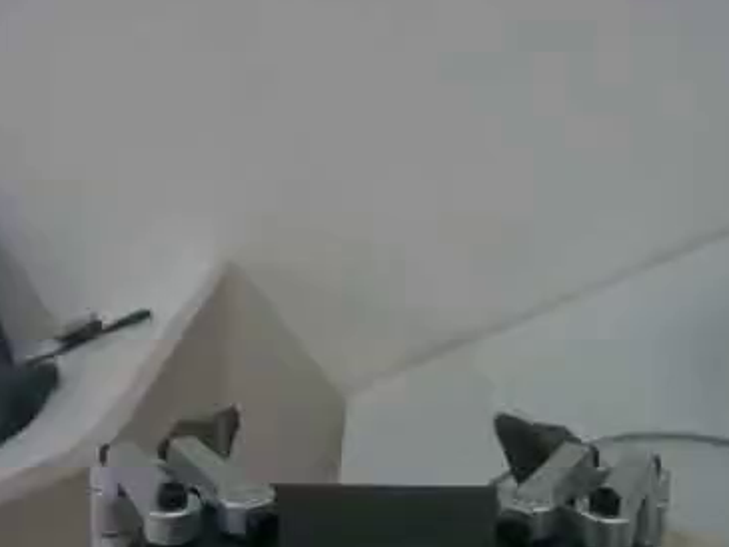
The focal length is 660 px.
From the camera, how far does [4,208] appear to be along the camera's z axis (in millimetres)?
689

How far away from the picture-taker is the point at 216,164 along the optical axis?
0.670m

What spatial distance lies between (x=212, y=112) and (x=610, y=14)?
0.388 meters

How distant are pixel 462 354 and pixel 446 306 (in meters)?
0.054

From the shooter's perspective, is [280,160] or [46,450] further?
[280,160]

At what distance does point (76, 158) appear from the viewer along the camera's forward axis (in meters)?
0.669

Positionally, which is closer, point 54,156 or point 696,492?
point 696,492

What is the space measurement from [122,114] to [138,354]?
10.94 inches

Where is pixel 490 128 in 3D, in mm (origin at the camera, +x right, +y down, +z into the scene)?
(123, -142, 651)

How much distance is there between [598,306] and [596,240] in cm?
7.0

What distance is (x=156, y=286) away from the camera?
688mm

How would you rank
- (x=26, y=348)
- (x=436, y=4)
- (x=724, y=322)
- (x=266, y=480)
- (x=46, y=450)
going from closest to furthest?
(x=46, y=450), (x=724, y=322), (x=436, y=4), (x=26, y=348), (x=266, y=480)

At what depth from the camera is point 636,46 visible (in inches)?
24.41

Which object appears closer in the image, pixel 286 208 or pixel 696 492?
pixel 696 492

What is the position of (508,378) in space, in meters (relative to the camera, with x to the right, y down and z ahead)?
(0.136, 0.099, 0.634)

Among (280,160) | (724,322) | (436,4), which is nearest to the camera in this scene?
(724,322)

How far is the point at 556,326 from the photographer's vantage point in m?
0.677

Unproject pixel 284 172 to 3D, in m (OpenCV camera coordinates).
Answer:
(-0.082, -0.103, 0.672)

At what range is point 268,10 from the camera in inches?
24.21

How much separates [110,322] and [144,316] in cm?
6.0

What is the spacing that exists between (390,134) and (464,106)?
0.076 meters

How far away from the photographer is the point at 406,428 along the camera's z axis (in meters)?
0.641

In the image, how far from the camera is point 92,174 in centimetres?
67.5
